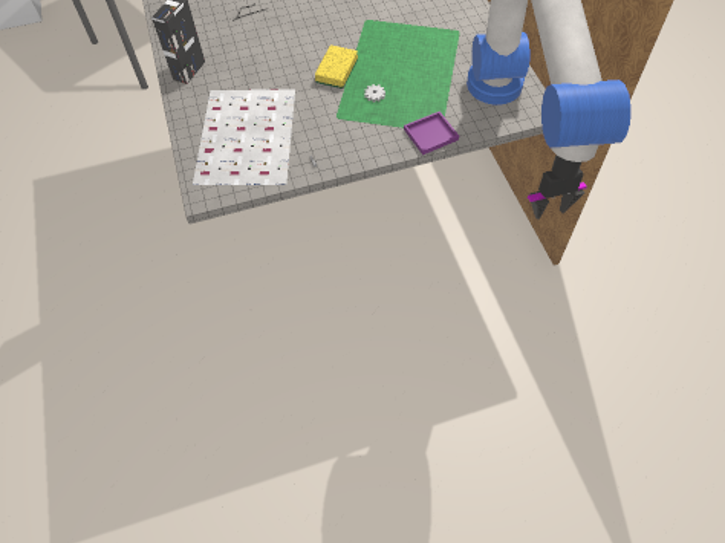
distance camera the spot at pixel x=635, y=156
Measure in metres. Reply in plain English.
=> From the viewpoint of this photo, the spot at pixel x=635, y=156 is 2.42 m away.
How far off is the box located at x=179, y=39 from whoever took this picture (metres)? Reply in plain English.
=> From the lens, the box located at x=179, y=39 is about 1.54 m away.
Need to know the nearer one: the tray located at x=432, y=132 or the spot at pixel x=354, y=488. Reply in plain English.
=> Comparing the tray located at x=432, y=132 and the spot at pixel x=354, y=488, the smaller distance from the camera belongs to the tray located at x=432, y=132.
